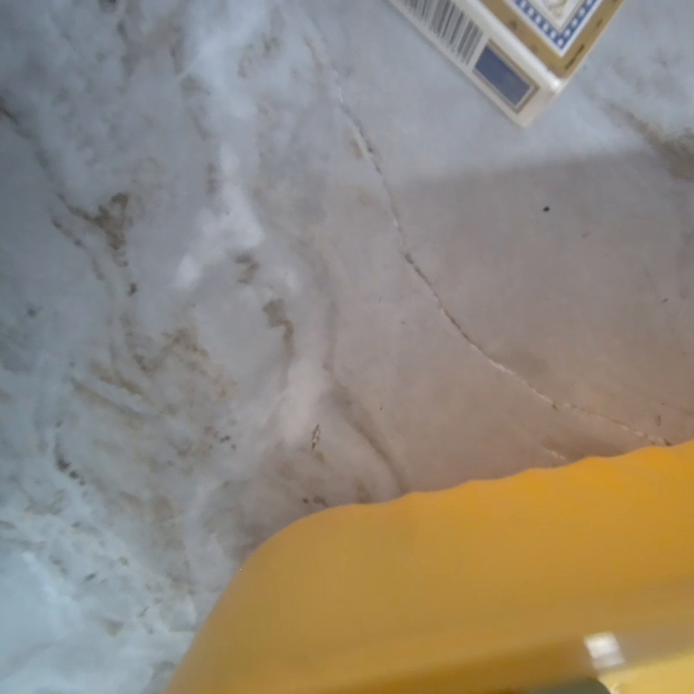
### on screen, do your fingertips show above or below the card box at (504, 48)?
In the picture, the fingertips are below the card box at (504, 48).

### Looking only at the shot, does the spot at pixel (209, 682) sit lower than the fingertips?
Yes.

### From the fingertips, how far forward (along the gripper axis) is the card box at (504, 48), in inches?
Close to 1.2 in.

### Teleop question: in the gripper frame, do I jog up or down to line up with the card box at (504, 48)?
You'd move up.

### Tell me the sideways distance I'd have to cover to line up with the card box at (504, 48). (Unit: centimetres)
2.5 cm to the right.

